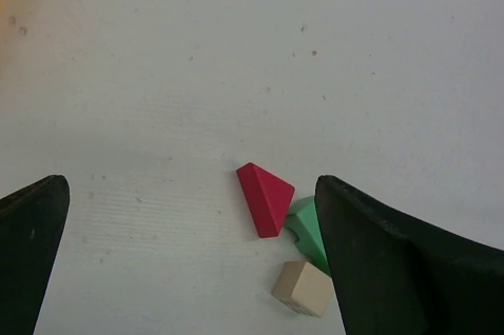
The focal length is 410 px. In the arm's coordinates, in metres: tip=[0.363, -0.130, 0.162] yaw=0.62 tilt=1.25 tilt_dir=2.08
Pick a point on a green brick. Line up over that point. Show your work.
Green brick: pixel (303, 220)
Going straight down, the gripper lands at: (124, 254)
Error right in the picture ≈ 0.130 m
Error up in the picture ≈ 0.027 m
Picture right, in the arm's axes = (cos(yaw), sin(yaw)) = (cos(0.62), sin(0.62)) = (0.814, 0.581)
Picture up, in the arm's axes = (-sin(yaw), cos(yaw)) = (-0.581, 0.814)
Move = error right · picture right + error up · picture up = 0.130 · (0.814, 0.581) + 0.027 · (-0.581, 0.814) = (0.090, 0.098) m
New position = tip + move = (0.363, -0.130) + (0.090, 0.098) = (0.453, -0.032) m
Length of the move = √(0.090² + 0.098²) = 0.133 m
Lined up before moving (within 0.02 m)? 0.133 ≥ 0.02, so no
